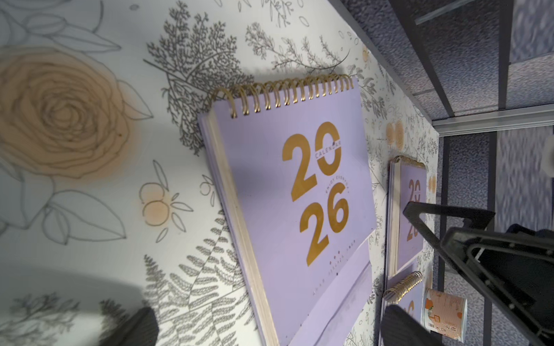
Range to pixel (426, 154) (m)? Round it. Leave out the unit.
0.46
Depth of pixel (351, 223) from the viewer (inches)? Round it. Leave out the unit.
8
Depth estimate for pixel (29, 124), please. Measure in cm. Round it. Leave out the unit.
7
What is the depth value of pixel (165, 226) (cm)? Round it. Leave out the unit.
10
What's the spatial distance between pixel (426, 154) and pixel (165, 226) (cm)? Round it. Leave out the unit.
50
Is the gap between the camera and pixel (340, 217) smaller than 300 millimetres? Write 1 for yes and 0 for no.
1
